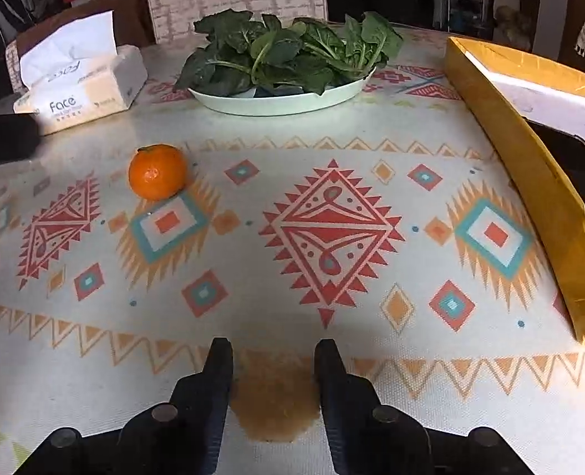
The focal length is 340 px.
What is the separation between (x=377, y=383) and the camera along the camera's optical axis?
120 mm

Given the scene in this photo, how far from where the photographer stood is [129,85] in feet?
0.987

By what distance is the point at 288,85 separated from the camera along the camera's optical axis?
0.755ft

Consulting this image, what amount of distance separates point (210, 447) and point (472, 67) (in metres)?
0.303

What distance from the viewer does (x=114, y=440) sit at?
0.066m

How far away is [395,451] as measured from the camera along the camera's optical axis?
0.057 metres

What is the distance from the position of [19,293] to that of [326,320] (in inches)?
7.24

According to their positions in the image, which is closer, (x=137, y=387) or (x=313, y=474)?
(x=313, y=474)

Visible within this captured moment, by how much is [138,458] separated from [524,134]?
230mm

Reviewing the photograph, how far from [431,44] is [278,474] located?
1.642ft

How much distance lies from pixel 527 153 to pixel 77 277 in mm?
271

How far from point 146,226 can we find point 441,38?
0.488 m

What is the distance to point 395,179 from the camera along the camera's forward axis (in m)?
0.197

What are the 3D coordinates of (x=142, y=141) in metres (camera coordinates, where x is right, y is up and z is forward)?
(-0.123, 0.082, 0.255)

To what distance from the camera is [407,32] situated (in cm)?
42.7

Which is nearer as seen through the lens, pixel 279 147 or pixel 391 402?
pixel 391 402

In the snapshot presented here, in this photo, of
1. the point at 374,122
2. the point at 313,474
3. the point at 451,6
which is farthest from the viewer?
the point at 451,6

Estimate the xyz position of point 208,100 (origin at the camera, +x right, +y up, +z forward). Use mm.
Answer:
(-67, 113, 256)

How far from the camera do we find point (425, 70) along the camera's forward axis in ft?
1.041

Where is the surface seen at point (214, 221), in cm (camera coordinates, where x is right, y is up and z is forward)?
(-4.3, 0.9, 18.4)

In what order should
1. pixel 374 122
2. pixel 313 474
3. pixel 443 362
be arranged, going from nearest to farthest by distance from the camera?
1. pixel 313 474
2. pixel 443 362
3. pixel 374 122

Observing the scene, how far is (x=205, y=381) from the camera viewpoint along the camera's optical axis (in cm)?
9.0

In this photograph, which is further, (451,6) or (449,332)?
(451,6)
